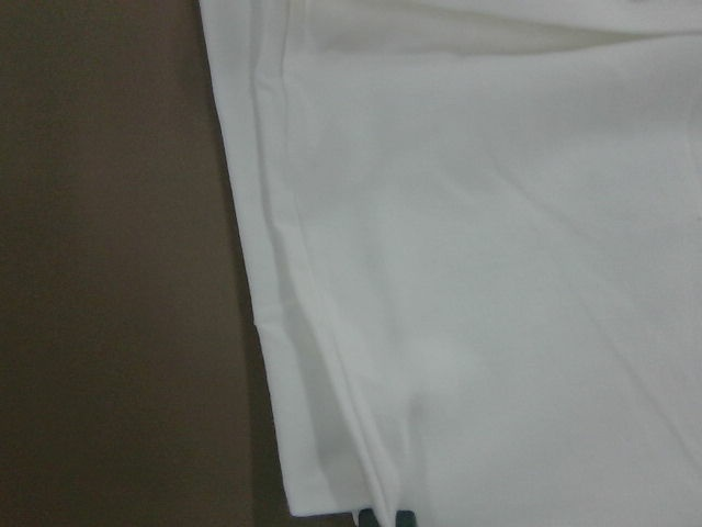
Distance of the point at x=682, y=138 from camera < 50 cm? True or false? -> True.
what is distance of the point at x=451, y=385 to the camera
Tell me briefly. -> The point at x=451, y=385 has a depth from the camera of 18.7 cm.
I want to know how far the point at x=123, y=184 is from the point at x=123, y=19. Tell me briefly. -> The point at x=123, y=184 and the point at x=123, y=19 sit about 6.3 cm from each other.
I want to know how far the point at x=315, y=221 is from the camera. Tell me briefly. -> In this image, the depth of the point at x=315, y=221 is roughly 18.9 cm.
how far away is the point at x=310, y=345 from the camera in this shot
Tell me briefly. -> In camera coordinates, the point at x=310, y=345 has a depth of 18.0 cm.
